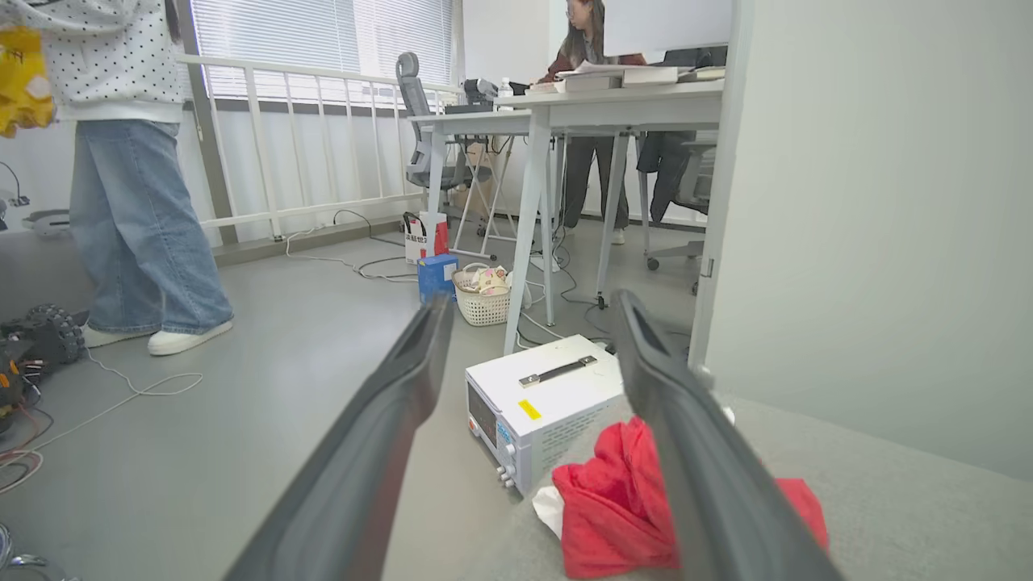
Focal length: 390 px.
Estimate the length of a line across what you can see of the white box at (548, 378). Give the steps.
True size: about 32.0 cm
Endpoints: (485, 443), (587, 340)
Size in pixels = sqrt((587 - 485)^2 + (443 - 340)^2) = 145 px
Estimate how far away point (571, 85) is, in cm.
77.4
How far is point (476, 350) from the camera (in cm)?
121.2
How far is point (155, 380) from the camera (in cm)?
106.9
